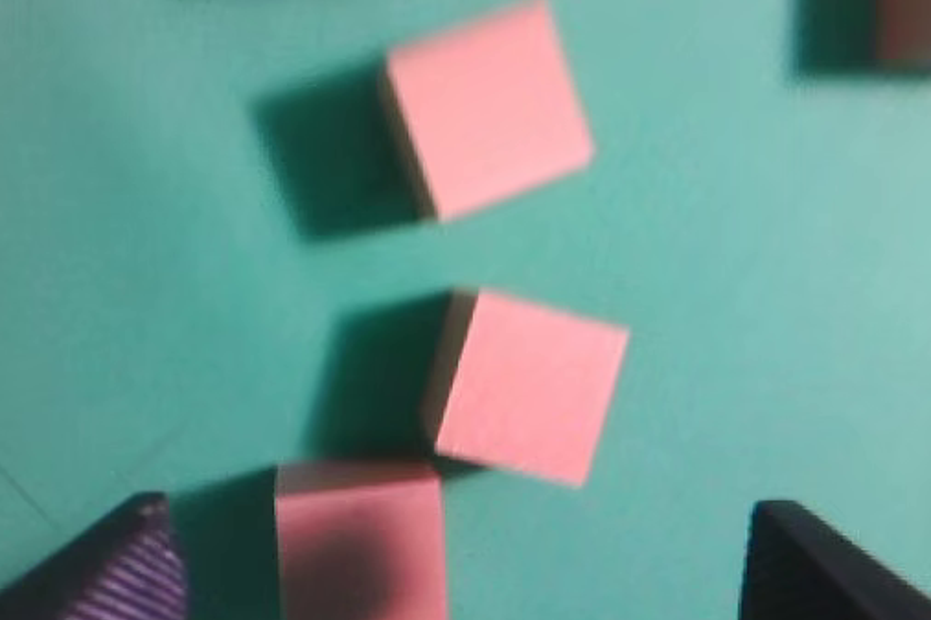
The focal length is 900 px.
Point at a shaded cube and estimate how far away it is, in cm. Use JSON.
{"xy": [363, 558], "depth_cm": 17.6}
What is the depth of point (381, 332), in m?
0.199
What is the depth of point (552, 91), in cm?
17.0
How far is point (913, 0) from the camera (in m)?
0.199
